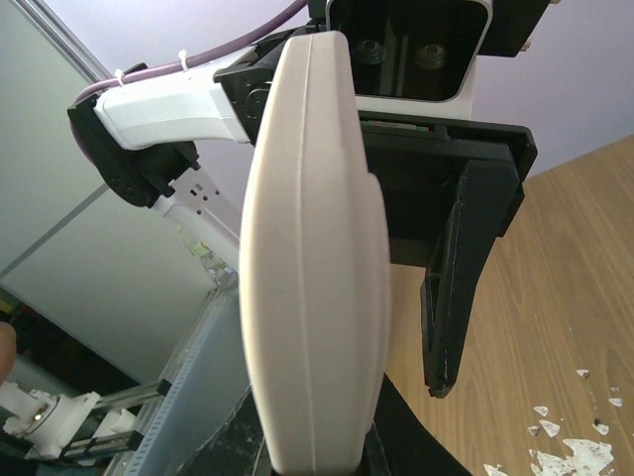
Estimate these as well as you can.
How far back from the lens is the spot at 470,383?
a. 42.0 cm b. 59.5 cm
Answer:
a. 42.0 cm
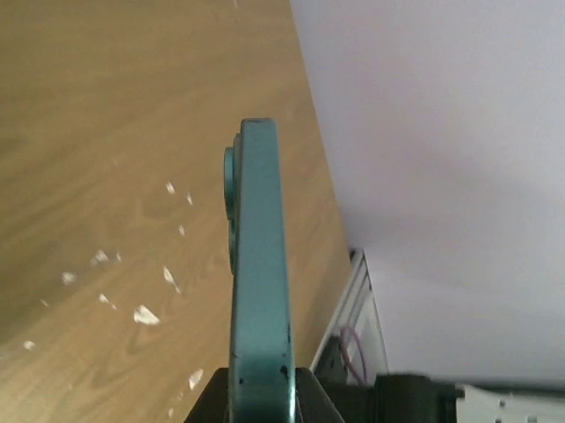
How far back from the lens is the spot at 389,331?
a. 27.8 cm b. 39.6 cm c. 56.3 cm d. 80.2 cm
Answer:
d. 80.2 cm
